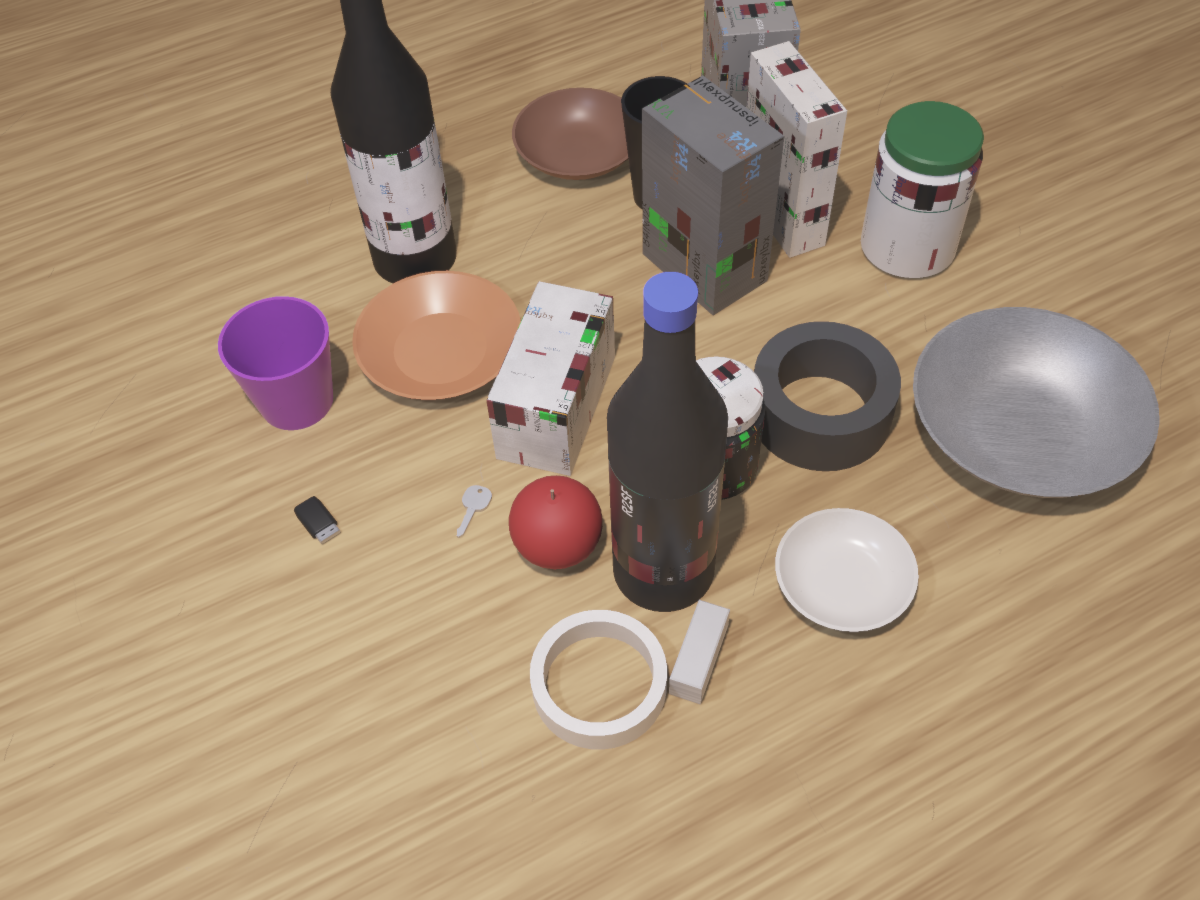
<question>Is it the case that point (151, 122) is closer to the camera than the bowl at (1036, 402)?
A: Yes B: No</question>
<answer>B</answer>
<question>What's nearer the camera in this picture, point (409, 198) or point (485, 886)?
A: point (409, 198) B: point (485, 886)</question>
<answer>B</answer>
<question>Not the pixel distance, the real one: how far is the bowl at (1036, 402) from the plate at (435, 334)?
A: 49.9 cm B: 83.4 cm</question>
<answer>A</answer>
